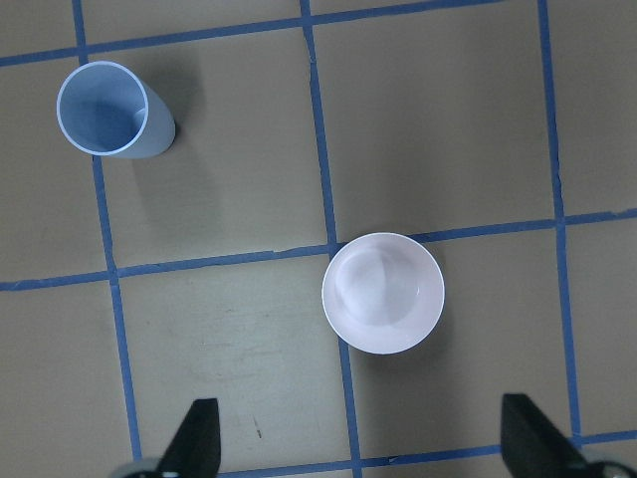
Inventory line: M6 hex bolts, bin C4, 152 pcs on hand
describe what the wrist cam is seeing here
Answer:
The camera looks down at a tan surface marked with a grid of blue lines. A light blue cup sits at the upper left, and a pale pink, shallow round dish is just right of center. Dark gripper parts show at the bottom left and bottom right edges.
From this vantage point, how far off is the spot at pixel <597, 106>, in cm? Just the number.
Answer:
47.7
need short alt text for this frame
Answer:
Blue cup and pale pink dish on a blue-lined grid
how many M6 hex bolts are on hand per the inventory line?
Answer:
152 pcs
please estimate depth for the spot at pixel <516, 198>
Report lengths in cm. Just the number.
Answer:
48.5
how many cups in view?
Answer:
One
what depth is the pink bowl near <383, 292> at
Report lengths in cm. Just the number.
Answer:
49.2
